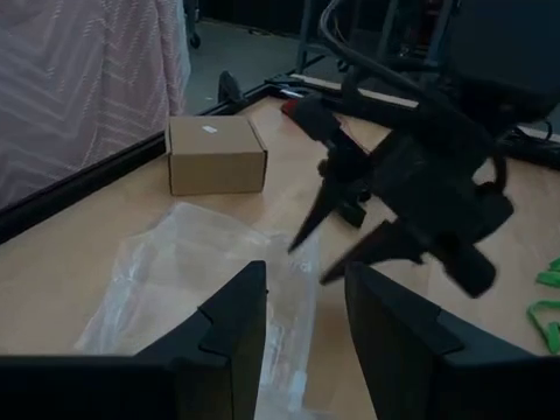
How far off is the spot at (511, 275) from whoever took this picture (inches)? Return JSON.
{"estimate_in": 14.1}

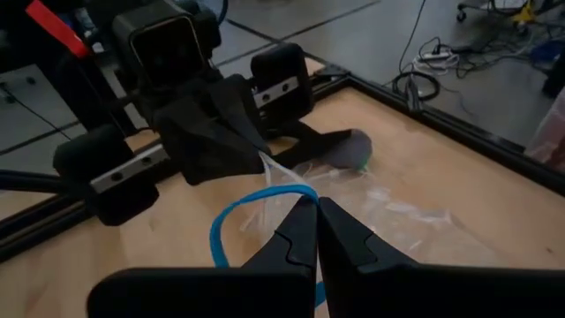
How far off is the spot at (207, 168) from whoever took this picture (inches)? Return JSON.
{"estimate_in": 8.0}

